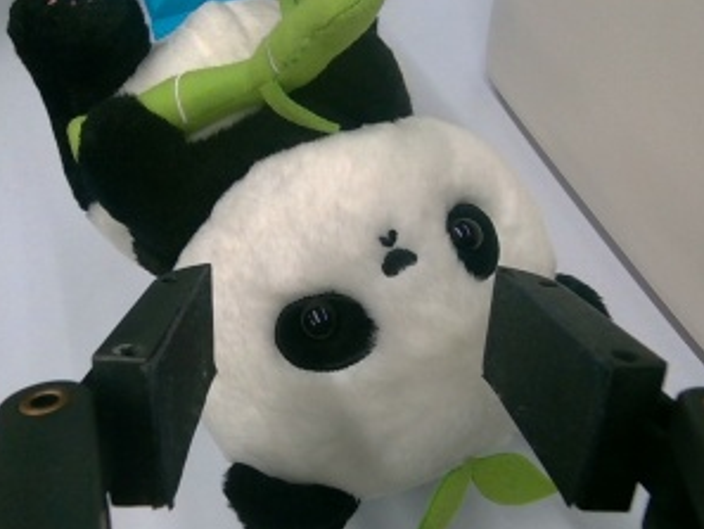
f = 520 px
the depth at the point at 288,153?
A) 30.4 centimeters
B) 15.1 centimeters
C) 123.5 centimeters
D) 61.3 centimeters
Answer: B
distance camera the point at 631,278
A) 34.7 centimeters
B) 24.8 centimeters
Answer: B
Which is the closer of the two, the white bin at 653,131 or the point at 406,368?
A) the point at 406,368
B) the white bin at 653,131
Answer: A
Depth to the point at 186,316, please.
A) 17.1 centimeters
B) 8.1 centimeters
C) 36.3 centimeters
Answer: B
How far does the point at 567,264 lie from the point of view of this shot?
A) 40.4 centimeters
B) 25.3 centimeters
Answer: B
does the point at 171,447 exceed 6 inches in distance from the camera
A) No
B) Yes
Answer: A
